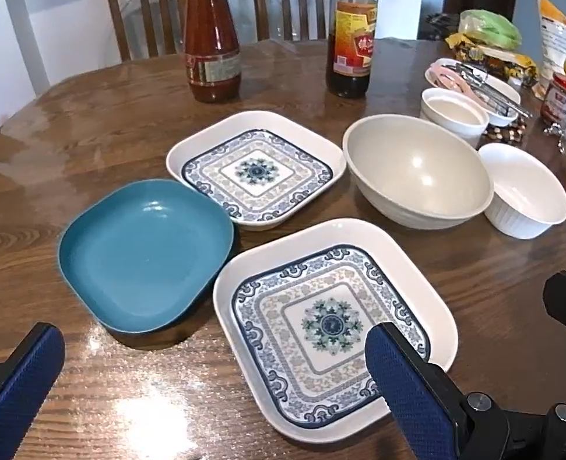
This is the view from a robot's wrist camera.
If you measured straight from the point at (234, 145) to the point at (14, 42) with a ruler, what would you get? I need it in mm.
about 1169 millimetres

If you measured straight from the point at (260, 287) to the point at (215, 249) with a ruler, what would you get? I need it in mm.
about 45 millimetres

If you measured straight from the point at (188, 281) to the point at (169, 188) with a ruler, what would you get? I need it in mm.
about 90 millimetres

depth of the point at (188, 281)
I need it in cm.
about 25.8 centimetres

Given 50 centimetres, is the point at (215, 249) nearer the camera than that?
yes

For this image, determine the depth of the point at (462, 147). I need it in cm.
about 31.7 centimetres

